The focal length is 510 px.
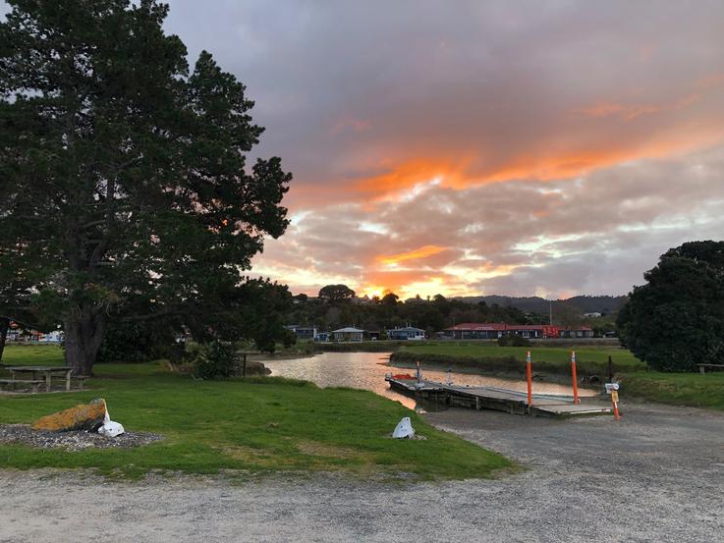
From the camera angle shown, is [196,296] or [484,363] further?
[484,363]

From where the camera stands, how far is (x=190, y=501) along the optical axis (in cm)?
682

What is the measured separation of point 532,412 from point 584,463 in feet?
36.9

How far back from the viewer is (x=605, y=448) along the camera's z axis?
12.4 meters

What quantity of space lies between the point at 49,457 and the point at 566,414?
16.9 m

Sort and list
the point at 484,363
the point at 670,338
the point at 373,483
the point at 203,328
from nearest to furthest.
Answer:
the point at 373,483 < the point at 203,328 < the point at 670,338 < the point at 484,363

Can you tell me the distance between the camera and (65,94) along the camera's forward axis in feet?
72.6

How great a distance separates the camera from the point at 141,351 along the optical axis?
38794 millimetres

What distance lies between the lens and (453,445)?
11471 mm

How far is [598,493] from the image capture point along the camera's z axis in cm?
790

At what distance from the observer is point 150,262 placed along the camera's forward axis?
2083 centimetres

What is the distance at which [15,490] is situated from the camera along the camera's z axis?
23.4ft

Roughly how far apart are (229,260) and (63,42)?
1157 centimetres

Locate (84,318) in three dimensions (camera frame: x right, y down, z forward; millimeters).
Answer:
(-12679, 2159, 23408)

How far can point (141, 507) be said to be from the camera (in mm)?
6520

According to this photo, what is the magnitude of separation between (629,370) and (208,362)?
26.5 m

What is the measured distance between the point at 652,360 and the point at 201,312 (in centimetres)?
2603

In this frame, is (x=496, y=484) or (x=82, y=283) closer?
(x=496, y=484)

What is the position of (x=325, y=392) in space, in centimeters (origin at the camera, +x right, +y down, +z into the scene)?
(-165, 548, 2322)

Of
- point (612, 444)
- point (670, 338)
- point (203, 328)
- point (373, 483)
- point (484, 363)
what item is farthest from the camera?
point (484, 363)

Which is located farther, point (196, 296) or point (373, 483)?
point (196, 296)

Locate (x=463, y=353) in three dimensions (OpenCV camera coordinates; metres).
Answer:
(12.23, 9.98, 61.92)

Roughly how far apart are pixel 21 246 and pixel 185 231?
8.22m
